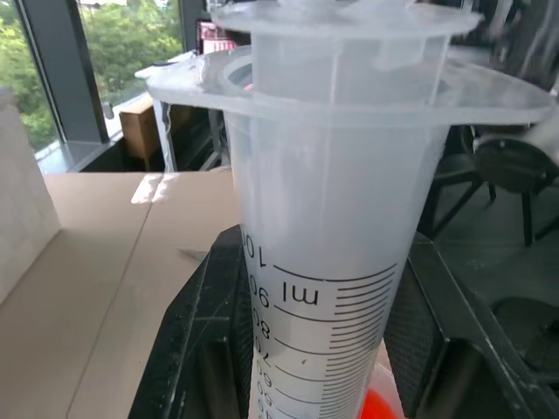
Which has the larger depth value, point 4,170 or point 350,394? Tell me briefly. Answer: It's point 4,170.
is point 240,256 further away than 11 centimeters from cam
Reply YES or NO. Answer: NO
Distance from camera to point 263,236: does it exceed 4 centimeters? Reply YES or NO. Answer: YES
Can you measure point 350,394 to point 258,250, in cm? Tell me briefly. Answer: Best guess: 5 centimeters.
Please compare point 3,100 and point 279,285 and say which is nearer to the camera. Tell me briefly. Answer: That would be point 279,285.
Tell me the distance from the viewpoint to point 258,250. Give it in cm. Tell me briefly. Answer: Looks like 6 centimeters.
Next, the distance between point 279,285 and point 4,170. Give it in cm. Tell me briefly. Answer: Somewhere around 37 centimeters.
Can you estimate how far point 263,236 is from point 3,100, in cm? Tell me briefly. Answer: Close to 38 centimeters.
